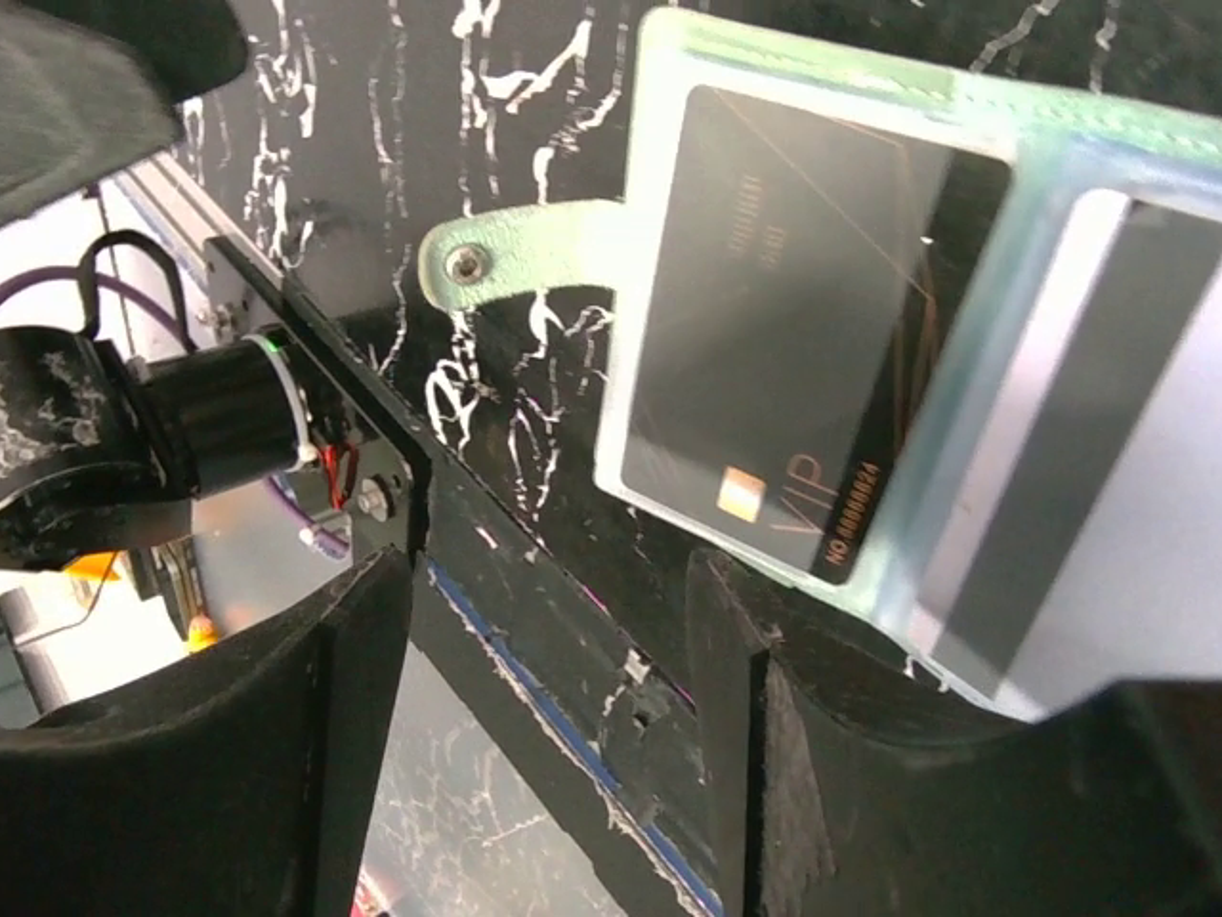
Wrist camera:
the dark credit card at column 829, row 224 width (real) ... 5.4 centimeters
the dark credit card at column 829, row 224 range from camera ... 13.6 centimeters
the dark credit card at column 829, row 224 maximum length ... 8.3 centimeters
